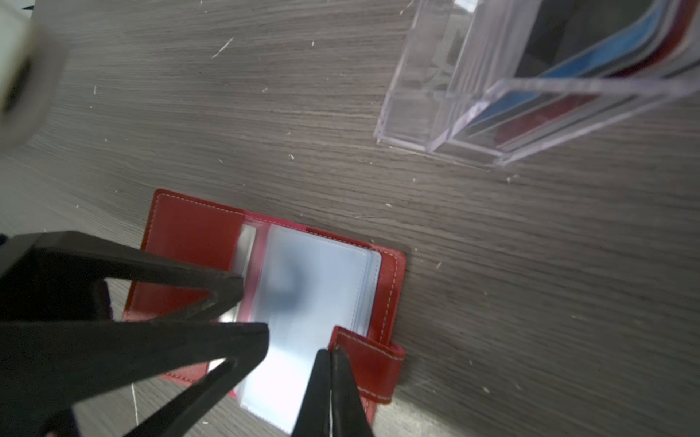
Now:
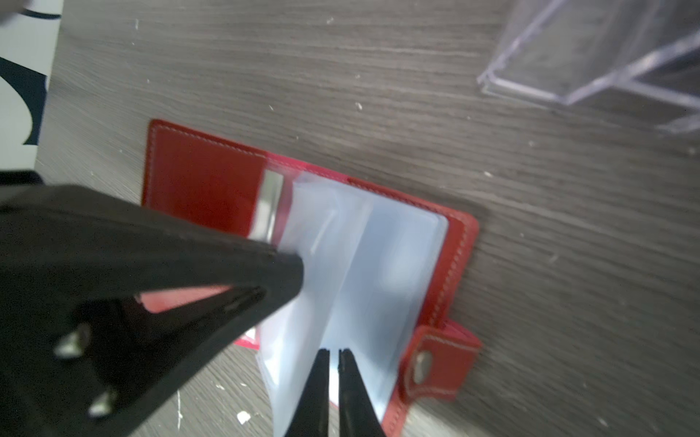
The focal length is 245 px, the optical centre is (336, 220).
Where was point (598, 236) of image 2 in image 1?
[464, 245]
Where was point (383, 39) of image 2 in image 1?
[306, 104]
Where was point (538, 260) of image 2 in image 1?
[429, 268]
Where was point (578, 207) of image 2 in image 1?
[448, 224]
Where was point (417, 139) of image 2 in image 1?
[337, 181]
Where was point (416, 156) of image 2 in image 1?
[337, 194]
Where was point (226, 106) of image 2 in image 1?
[180, 160]
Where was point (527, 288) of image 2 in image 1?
[424, 291]
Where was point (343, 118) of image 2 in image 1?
[279, 167]
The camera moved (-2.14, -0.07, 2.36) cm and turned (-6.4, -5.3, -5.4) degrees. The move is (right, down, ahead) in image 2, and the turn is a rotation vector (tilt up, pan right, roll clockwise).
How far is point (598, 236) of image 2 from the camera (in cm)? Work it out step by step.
In image 1: (464, 245)
Lens distortion: small
Without the rotation = (464, 245) rotated by (6.4, 5.3, 5.4) degrees = (491, 232)
Disparity in x = 491 − 598 = -107 px
Pixels from centre = 491 − 336 = 155 px
Depth = (focal length × move right − pixels from centre × move ahead) ÷ disparity = (245 × (-2.14) − 155 × 2.36) ÷ (-107) = (-524.3 − 365.8) ÷ (-107) = -890.1 ÷ (-107) = 8.3 cm
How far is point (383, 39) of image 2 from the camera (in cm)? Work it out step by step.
In image 1: (306, 104)
Lens distortion: small, but non-square pixels can throw off triangulation
Depth ≈ 12.2 cm
